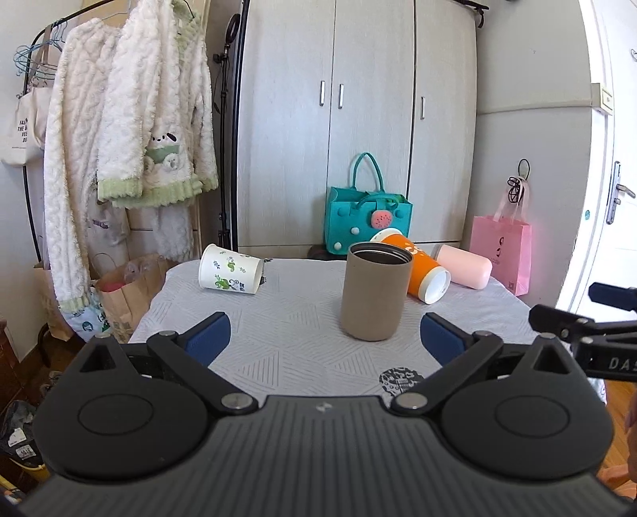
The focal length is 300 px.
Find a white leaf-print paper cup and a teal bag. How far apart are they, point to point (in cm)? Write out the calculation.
White leaf-print paper cup: at (231, 270), depth ≈ 39.8 cm
Teal bag: at (368, 223), depth ≈ 99.6 cm
Offset across the image ≈ 30.3 cm
Depth offset = 99.6 − 39.8 = 59.8 cm
Distance = √(offset across the image² + depth offset²) = √(30.3² + 59.8²) = 67.0 cm
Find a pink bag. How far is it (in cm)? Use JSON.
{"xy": [502, 251], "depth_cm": 97.8}
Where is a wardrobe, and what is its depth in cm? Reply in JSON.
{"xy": [358, 119], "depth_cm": 107.4}
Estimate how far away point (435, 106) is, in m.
1.115
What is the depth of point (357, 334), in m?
0.337
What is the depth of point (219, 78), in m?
1.165
